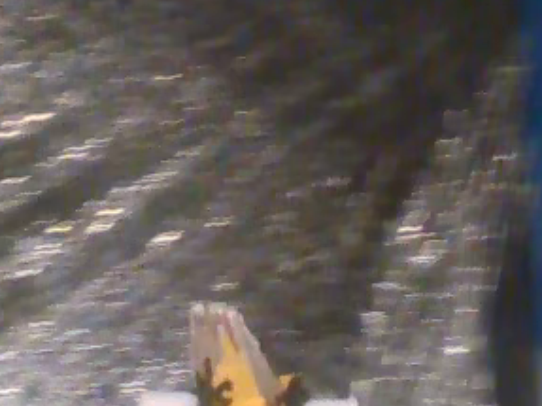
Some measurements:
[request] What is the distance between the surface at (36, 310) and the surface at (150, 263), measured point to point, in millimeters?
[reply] 33 mm
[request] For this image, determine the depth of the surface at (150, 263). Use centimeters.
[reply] 31.9 cm
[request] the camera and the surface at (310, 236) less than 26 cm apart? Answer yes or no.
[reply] no
